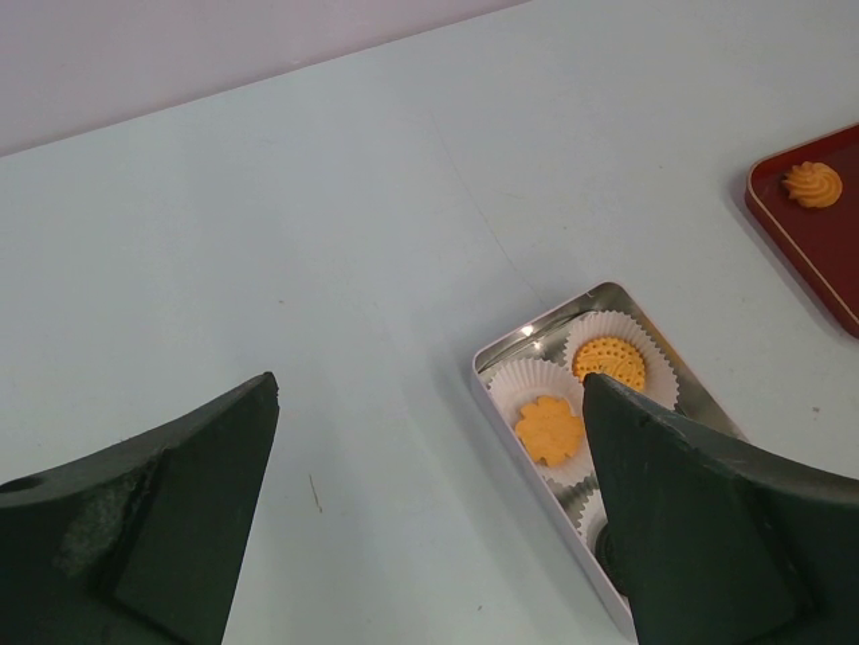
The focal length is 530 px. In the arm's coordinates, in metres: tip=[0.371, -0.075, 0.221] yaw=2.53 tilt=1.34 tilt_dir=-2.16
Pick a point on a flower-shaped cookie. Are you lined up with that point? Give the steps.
Flower-shaped cookie: at (550, 430)
Going straight down, the gripper lands at: (453, 498)
Gap right in the image ≈ 0.063 m
Gap up in the image ≈ 0.038 m
Image right, in the arm's axes = (cos(yaw), sin(yaw)) = (cos(2.53), sin(2.53)) = (-0.819, 0.574)
Image up, in the arm's axes = (-sin(yaw), cos(yaw)) = (-0.574, -0.819)
Move = gap right * image right + gap up * image up = 0.063 * (-0.819, 0.574) + 0.038 * (-0.574, -0.819) = (-0.073, 0.005) m
Goal = tip + move = (0.371, -0.075) + (-0.073, 0.005) = (0.298, -0.070) m
Length of the move = sqrt((-0.073)^2 + 0.005^2) = 0.073 m
Lined up (within 0.02 m)? 0.073 >= 0.02, so no
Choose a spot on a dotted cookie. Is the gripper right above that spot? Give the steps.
Dotted cookie: at (608, 360)
Going straight down, the gripper lands at: (453, 498)
Gap right in the image ≈ 0.106 m
Gap up in the image ≈ 0.085 m
Image right, in the arm's axes = (cos(yaw), sin(yaw)) = (cos(2.53), sin(2.53)) = (-0.819, 0.574)
Image up, in the arm's axes = (-sin(yaw), cos(yaw)) = (-0.574, -0.819)
Move = gap right * image right + gap up * image up = 0.106 * (-0.819, 0.574) + 0.085 * (-0.574, -0.819) = (-0.136, -0.009) m
Goal = tip + move = (0.371, -0.075) + (-0.136, -0.009) = (0.235, -0.084) m
Length of the move = sqrt((-0.136)^2 + (-0.009)^2) = 0.136 m
Lined up (within 0.02 m)? 0.136 >= 0.02, so no
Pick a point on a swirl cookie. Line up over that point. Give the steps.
Swirl cookie: at (812, 184)
Going straight down, the gripper lands at: (453, 498)
Gap right in the image ≈ 0.283 m
Gap up in the image ≈ 0.225 m
Image right, in the arm's axes = (cos(yaw), sin(yaw)) = (cos(2.53), sin(2.53)) = (-0.819, 0.574)
Image up, in the arm's axes = (-sin(yaw), cos(yaw)) = (-0.574, -0.819)
Move = gap right * image right + gap up * image up = 0.283 * (-0.819, 0.574) + 0.225 * (-0.574, -0.819) = (-0.361, -0.022) m
Goal = tip + move = (0.371, -0.075) + (-0.361, -0.022) = (0.010, -0.097) m
Length of the move = sqrt((-0.361)^2 + (-0.022)^2) = 0.362 m
Lined up already (within 0.02 m)? 0.362 >= 0.02, so no
